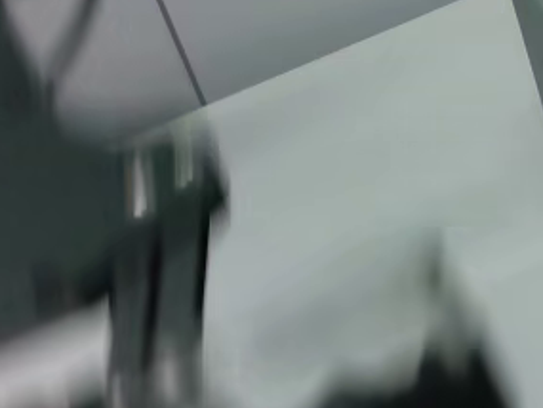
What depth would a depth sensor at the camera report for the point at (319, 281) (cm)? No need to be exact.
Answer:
55 centimetres
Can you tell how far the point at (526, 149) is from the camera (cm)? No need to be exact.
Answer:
59 centimetres
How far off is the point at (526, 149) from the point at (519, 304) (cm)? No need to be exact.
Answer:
13 centimetres
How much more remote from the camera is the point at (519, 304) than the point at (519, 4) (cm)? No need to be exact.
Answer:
7 centimetres
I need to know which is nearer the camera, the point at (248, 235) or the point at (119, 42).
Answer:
the point at (248, 235)
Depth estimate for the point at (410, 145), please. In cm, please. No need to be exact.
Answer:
63 centimetres
